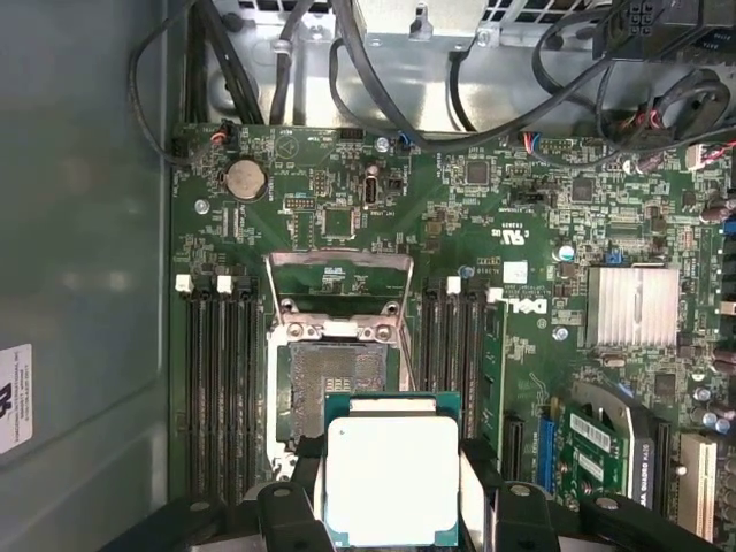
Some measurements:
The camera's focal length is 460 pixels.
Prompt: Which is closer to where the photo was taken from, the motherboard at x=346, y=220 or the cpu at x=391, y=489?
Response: The cpu is closer.

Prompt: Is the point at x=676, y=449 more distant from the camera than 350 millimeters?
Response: No.

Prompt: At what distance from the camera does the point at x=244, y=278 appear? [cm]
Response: I'd estimate 22.7 centimeters.

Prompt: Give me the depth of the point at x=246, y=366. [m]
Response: The point at x=246, y=366 sits about 0.242 meters away.

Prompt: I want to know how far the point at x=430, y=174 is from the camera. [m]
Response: About 0.246 meters.

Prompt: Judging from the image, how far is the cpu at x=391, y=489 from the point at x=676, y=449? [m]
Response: Somewhere around 0.202 meters.

